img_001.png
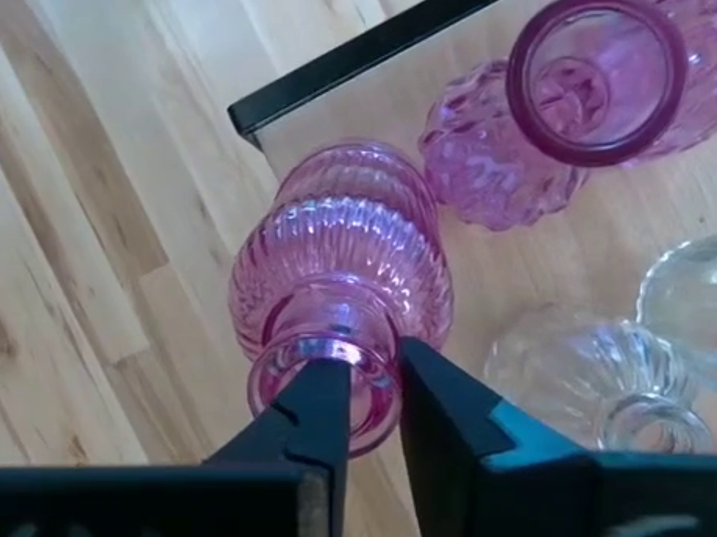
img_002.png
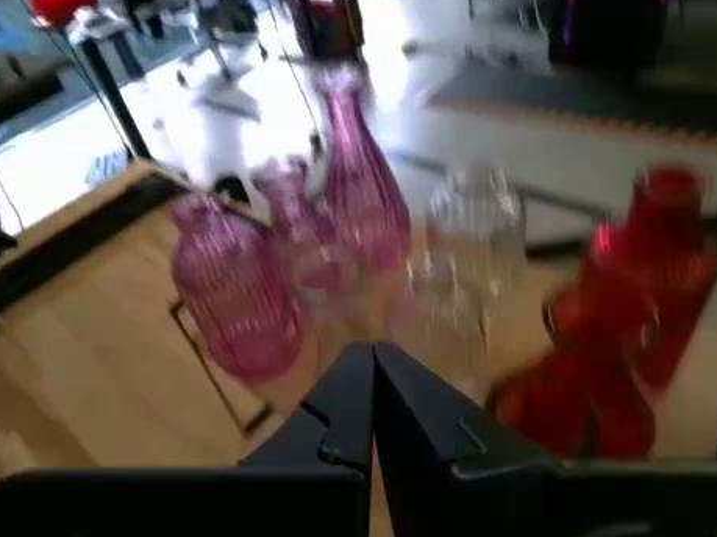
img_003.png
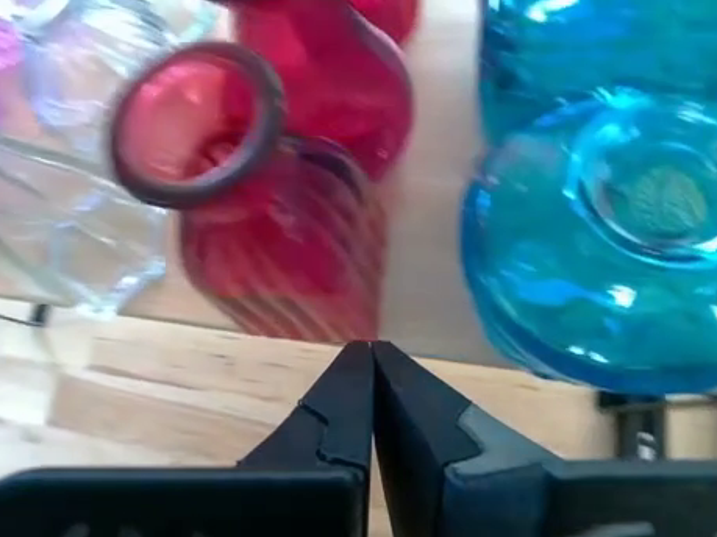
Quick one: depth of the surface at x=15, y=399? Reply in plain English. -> I'd say 36.3 cm.
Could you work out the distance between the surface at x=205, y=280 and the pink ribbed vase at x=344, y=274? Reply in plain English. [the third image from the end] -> It's about 28.1 cm.
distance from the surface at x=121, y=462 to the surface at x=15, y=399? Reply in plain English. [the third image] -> About 10.6 cm apart.
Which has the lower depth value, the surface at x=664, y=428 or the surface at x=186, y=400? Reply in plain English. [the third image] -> It's the surface at x=664, y=428.
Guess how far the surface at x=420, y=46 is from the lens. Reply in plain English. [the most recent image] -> 22.1 cm.
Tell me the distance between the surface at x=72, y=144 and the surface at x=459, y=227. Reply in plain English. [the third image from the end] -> approx 31.0 cm
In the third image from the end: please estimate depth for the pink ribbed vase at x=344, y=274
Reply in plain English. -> 11.5 cm.
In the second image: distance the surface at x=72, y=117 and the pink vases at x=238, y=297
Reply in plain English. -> Looks like 367.2 cm.
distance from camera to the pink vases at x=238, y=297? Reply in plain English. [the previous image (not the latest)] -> Approximately 30.0 cm.
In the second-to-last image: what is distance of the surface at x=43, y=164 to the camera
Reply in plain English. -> 286.5 cm or so.
